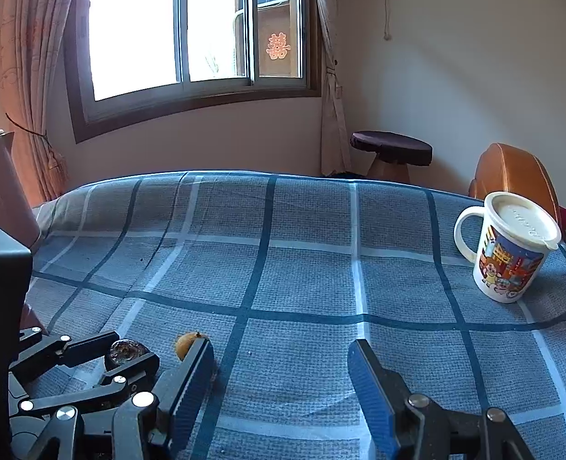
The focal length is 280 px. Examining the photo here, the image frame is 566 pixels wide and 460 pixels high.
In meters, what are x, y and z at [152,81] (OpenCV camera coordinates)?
(-0.644, -0.781, 1.171)

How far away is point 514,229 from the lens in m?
0.199

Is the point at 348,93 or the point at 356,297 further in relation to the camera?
the point at 348,93

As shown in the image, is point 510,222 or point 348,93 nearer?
point 510,222

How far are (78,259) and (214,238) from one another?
206mm

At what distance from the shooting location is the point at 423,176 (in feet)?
7.218

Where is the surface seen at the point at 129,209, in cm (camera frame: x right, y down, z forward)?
(-22.6, -3.7, 37.2)

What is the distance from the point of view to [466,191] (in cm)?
199.9

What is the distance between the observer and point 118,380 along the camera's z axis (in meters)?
0.123

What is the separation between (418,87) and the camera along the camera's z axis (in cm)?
189.5

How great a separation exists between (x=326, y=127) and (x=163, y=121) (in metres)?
1.435

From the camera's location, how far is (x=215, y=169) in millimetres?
1557

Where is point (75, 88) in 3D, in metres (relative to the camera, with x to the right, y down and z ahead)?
(-0.821, -0.617, 0.799)

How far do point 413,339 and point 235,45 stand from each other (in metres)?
1.856

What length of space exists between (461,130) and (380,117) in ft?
2.341

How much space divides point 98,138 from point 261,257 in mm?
1096

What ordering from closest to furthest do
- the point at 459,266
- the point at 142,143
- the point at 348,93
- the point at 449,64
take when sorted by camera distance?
the point at 459,266, the point at 142,143, the point at 449,64, the point at 348,93

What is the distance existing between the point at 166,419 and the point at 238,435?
108 millimetres

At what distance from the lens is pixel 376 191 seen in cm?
33.9

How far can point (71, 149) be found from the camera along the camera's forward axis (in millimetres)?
879

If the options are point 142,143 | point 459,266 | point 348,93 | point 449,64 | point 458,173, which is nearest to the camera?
point 459,266

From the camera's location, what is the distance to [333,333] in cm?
21.5

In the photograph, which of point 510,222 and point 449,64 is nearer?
point 510,222
